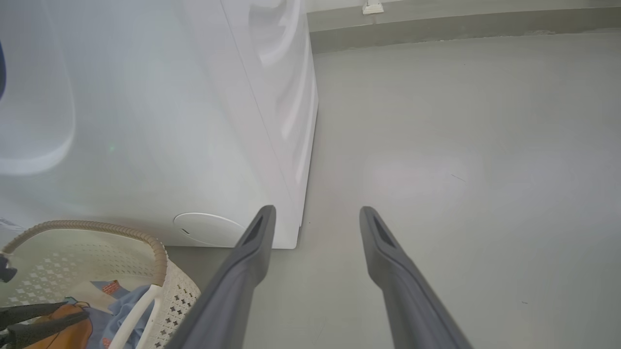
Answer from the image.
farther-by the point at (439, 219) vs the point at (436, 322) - 0.345 m
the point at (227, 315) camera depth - 0.062 m
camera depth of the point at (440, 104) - 0.593 m
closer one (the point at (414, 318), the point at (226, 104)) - the point at (414, 318)
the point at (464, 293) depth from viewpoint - 0.331 m
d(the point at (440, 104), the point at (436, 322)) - 0.660 m
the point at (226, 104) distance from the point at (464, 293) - 0.381 m
